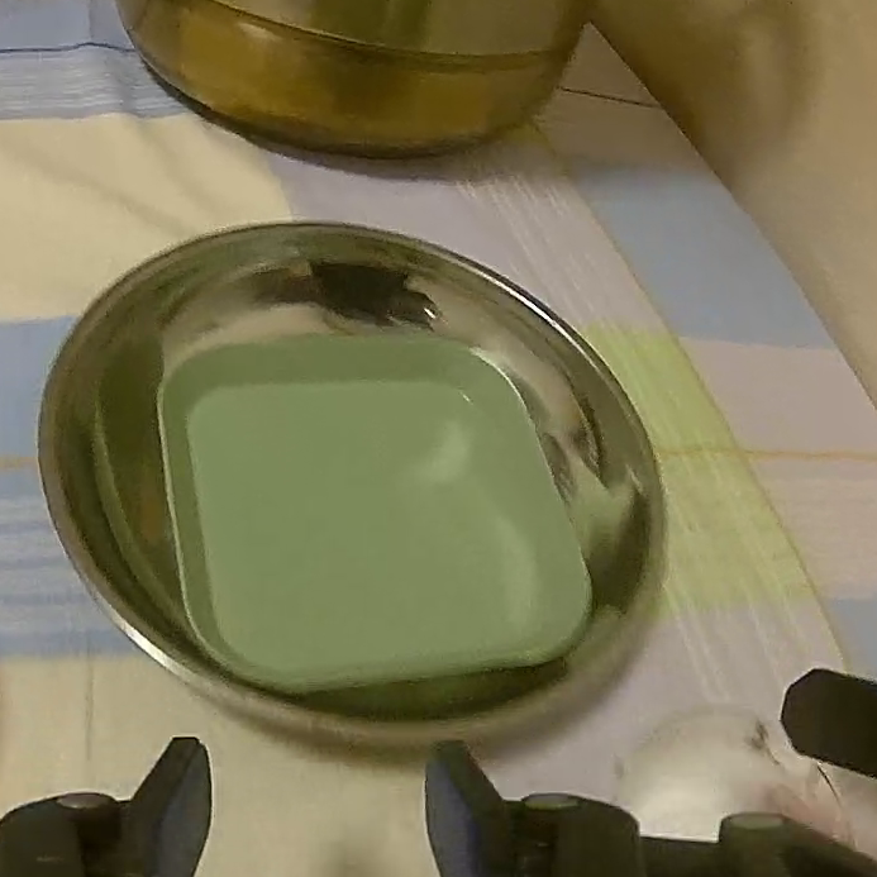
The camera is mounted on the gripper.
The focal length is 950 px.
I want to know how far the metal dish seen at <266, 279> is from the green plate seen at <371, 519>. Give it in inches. Around 4.0 in.
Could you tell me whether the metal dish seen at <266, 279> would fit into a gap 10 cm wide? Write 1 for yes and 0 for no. 0
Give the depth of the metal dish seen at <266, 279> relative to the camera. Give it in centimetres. Around 35.2 cm.
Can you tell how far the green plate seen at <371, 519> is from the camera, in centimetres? Around 34.0 cm.
